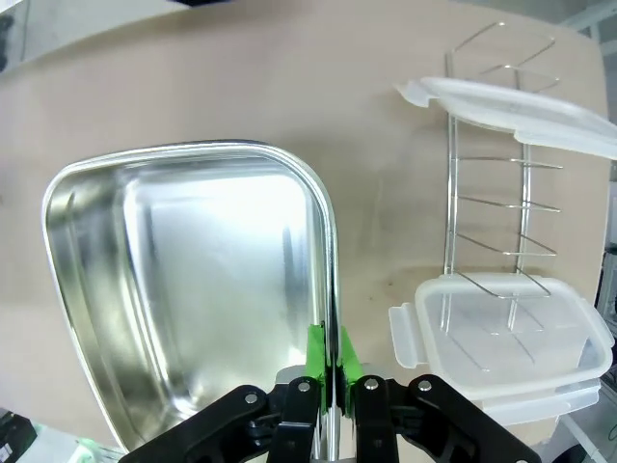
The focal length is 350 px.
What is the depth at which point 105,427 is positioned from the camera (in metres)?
0.43

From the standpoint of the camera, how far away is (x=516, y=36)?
0.29 metres

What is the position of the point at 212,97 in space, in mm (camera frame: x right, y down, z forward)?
(-97, -143, 324)

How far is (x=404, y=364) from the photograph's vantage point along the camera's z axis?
0.23m

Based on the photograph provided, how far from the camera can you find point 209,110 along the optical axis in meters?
0.33

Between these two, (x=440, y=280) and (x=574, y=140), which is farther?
(x=440, y=280)

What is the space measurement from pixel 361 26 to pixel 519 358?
0.42 metres

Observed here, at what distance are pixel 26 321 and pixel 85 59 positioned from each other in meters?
0.38

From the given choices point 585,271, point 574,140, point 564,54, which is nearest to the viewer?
point 574,140

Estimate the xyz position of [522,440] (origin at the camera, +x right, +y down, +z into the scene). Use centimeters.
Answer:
(32.6, 30.7, 40.1)

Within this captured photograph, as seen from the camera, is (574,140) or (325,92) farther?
(325,92)

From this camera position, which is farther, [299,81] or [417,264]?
[417,264]

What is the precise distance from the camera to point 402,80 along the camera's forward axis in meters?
0.31

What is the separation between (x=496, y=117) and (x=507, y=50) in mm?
207

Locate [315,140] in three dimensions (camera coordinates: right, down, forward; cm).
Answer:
(0.7, -9.6, 32.9)

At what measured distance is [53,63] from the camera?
31.8 centimetres

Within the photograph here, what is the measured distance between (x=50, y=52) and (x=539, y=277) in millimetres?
665

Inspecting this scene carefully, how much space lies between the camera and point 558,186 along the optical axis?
0.32 metres

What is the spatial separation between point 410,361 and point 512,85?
29.8 cm

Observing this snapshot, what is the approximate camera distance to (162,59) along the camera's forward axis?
31.6 centimetres

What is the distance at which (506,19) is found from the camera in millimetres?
286

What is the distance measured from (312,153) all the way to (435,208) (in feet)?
0.44

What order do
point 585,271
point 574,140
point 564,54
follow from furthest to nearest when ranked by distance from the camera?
point 585,271 > point 564,54 > point 574,140
